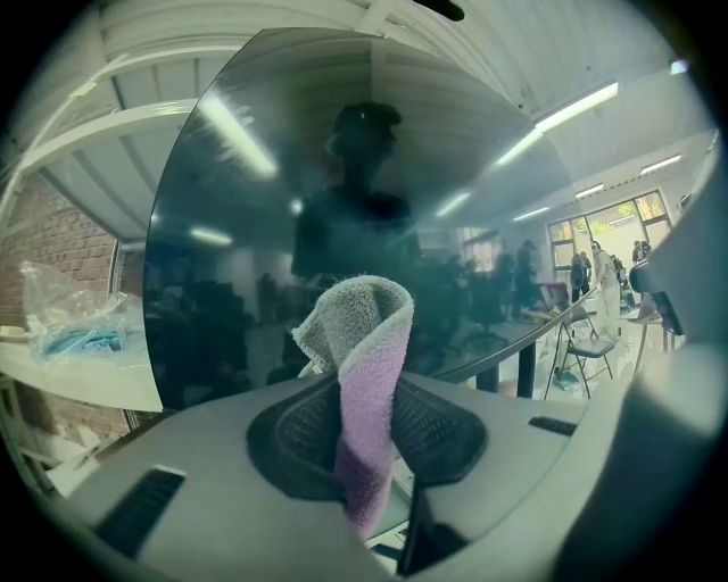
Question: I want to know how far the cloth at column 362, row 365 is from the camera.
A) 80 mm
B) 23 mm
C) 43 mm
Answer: A

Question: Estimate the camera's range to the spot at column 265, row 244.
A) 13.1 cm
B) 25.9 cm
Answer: A

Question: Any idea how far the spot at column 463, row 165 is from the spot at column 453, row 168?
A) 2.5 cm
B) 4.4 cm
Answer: A

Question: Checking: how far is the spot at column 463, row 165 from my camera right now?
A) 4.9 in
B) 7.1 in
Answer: B

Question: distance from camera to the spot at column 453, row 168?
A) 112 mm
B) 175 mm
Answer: B

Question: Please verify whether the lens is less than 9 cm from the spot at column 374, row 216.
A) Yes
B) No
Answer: B

